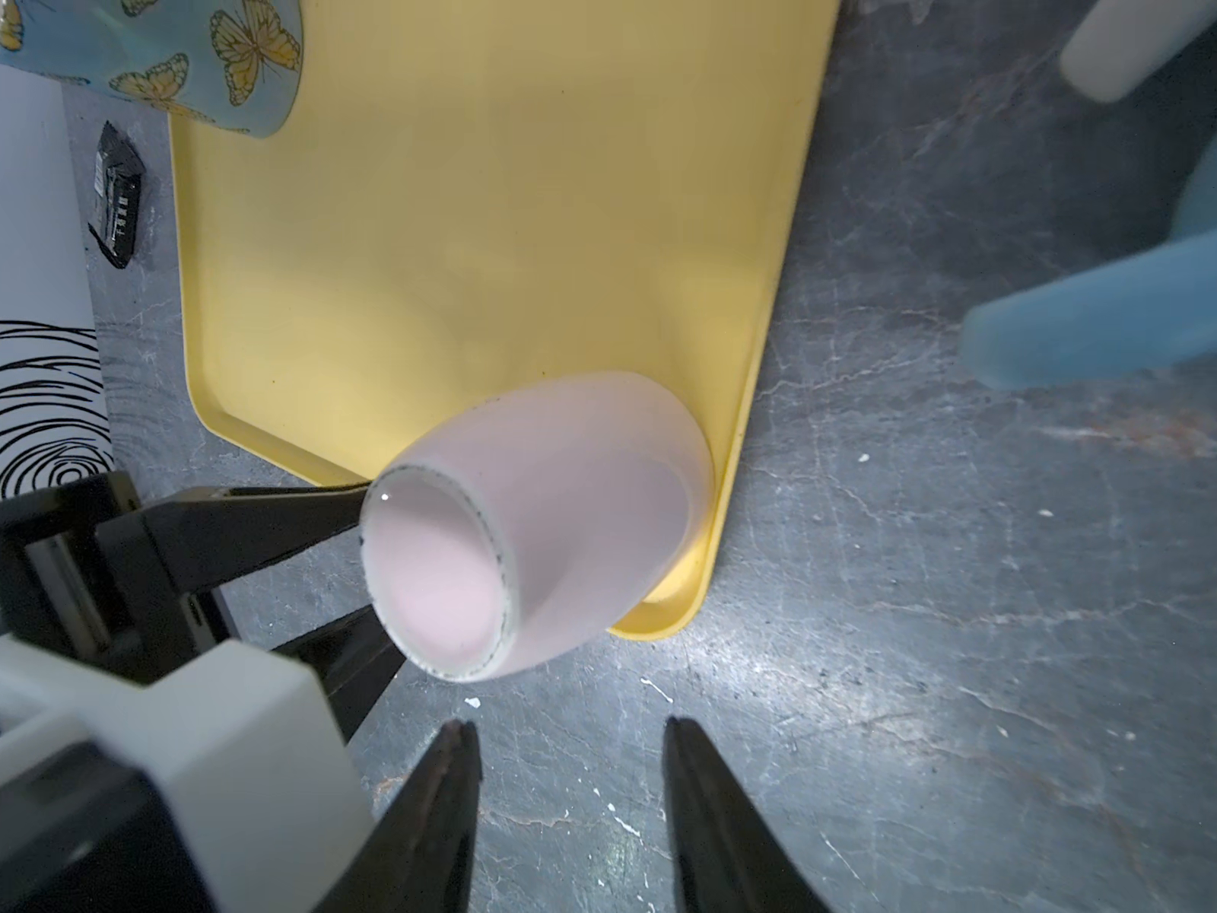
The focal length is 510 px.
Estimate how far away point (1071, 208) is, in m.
0.130
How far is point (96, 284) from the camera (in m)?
0.454
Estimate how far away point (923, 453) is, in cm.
15.6
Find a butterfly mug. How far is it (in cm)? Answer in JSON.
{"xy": [198, 58], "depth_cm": 23.2}
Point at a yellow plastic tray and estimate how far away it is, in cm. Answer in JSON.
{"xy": [512, 207], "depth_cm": 21.3}
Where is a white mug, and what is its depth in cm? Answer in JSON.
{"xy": [542, 508], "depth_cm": 11.8}
